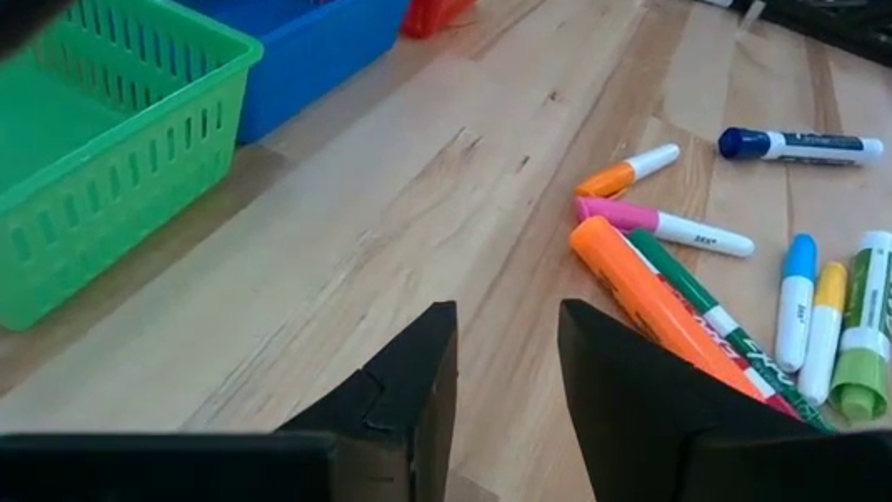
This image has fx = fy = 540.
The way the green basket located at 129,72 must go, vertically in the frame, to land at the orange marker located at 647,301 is down.
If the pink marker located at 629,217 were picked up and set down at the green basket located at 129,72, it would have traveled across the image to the left.
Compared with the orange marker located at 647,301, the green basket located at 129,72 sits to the left in the photo.
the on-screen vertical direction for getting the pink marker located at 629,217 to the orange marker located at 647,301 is down
